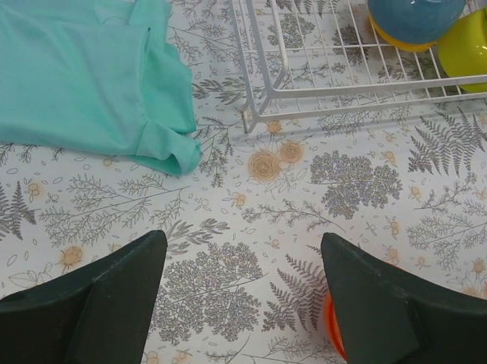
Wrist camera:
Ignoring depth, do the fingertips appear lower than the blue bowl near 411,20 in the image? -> Yes.
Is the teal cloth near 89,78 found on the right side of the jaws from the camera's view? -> no
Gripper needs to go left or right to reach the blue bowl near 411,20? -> From what I can see, right.
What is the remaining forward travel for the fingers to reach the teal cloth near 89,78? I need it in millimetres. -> 239 millimetres ahead.
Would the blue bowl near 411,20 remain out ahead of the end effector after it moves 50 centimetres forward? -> no
